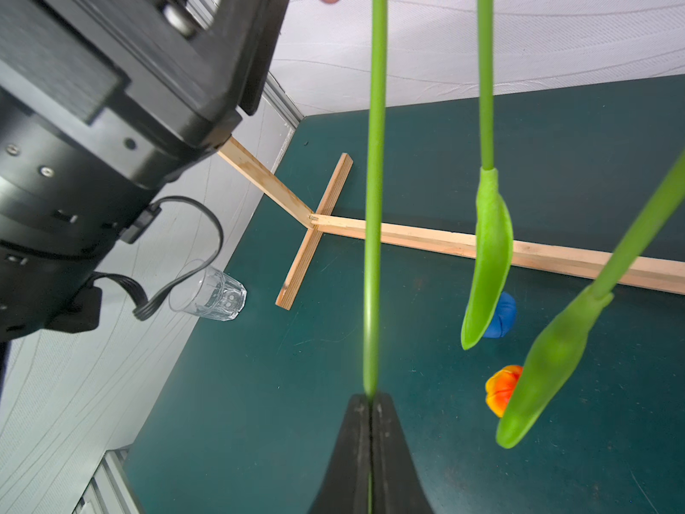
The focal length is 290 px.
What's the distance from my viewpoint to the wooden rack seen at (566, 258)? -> 25.7cm from the camera.
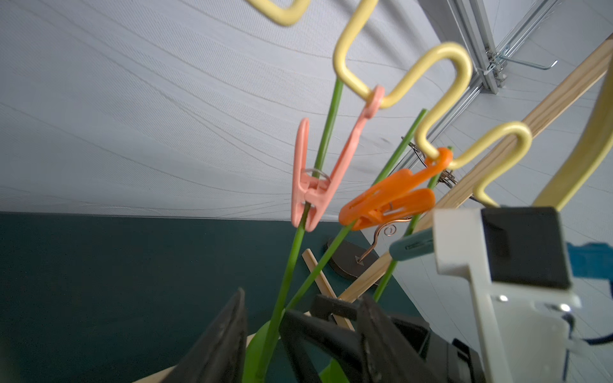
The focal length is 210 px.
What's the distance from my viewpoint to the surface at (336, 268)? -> 54.9cm from the camera.
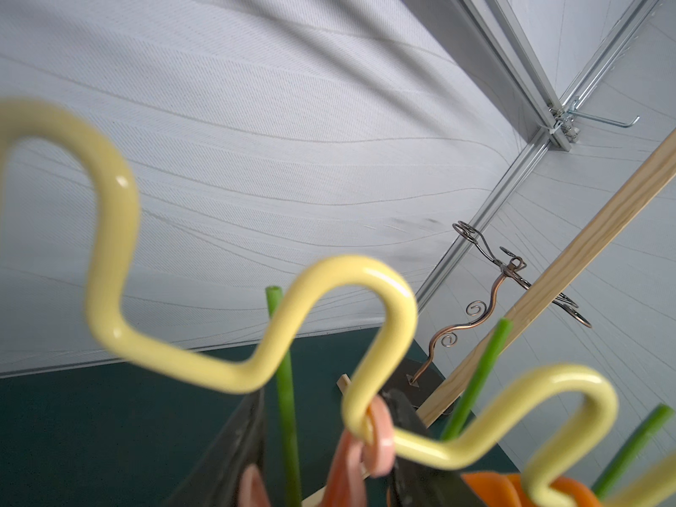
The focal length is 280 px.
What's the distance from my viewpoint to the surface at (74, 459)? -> 29.2cm from the camera.
